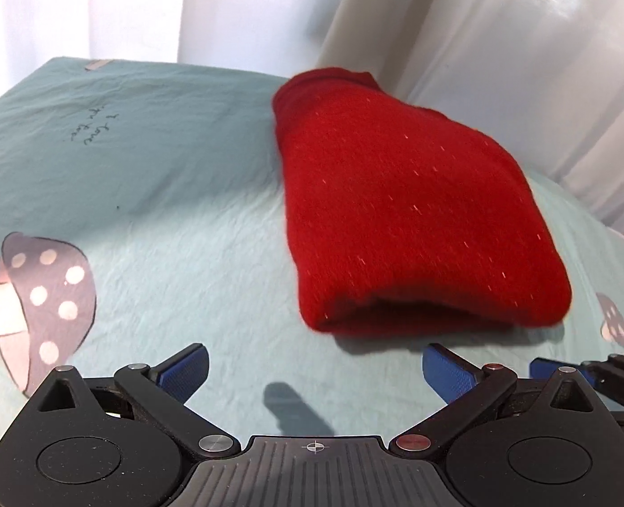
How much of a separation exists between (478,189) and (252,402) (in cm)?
20.3

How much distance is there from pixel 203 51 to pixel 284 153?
330 millimetres

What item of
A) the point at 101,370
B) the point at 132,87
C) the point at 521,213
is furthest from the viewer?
the point at 132,87

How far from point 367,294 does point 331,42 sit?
401 mm

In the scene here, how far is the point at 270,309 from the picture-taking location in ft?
0.722

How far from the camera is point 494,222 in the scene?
0.201 metres

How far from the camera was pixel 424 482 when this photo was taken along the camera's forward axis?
1.85 inches

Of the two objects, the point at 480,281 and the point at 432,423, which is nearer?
the point at 432,423

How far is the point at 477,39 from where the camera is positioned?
37.3 cm

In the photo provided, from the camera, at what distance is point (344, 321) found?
0.608 ft

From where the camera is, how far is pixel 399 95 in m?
0.478

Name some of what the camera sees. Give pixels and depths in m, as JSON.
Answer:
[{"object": "bedsheet", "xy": [169, 220], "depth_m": 0.246}, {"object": "folded knit garment", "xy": [407, 211], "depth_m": 0.180}]

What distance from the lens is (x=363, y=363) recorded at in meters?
0.210

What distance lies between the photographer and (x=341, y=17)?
0.370m

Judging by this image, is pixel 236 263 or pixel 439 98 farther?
pixel 439 98

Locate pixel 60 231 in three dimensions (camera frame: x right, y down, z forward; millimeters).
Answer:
(-204, -20, 215)

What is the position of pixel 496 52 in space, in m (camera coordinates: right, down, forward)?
(0.276, -0.307, 0.380)

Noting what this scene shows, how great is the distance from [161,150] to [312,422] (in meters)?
0.276
